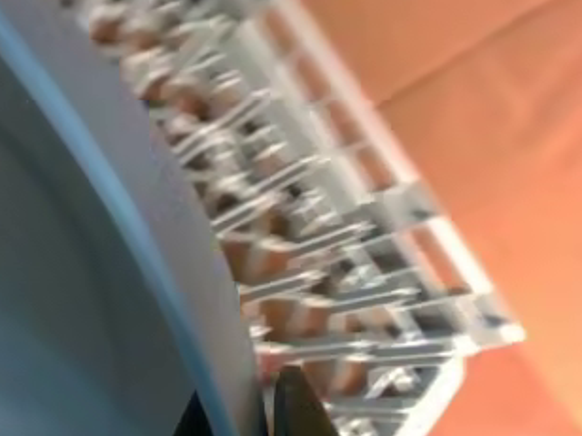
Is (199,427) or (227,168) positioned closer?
(199,427)

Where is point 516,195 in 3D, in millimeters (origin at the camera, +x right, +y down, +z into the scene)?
(174, -18, 482)

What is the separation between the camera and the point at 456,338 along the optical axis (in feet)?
1.495

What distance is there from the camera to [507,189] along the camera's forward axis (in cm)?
48.5

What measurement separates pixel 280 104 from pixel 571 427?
0.433 metres

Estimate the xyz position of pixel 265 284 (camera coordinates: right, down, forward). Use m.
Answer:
(-0.018, 0.045, 0.425)

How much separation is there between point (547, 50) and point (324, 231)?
7.43 inches

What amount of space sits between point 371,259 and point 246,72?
6.28 inches

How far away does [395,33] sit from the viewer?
18.00 inches

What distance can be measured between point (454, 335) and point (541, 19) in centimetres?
22.4

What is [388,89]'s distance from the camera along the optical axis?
492 millimetres

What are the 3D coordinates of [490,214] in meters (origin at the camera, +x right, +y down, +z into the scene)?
(0.162, -0.003, 0.508)

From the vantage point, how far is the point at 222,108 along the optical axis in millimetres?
431

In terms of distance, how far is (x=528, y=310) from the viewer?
551 mm

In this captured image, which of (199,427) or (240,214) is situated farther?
(240,214)

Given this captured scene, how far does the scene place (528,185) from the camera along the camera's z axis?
0.470 m

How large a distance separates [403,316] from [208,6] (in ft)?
0.864

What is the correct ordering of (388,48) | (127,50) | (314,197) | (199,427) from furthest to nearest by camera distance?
(388,48) → (314,197) → (127,50) → (199,427)

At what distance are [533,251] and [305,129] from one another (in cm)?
22.1

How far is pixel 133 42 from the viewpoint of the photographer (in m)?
0.410

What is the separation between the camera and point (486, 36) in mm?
416

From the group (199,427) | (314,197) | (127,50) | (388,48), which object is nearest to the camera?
(199,427)

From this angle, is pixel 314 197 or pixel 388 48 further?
pixel 388 48
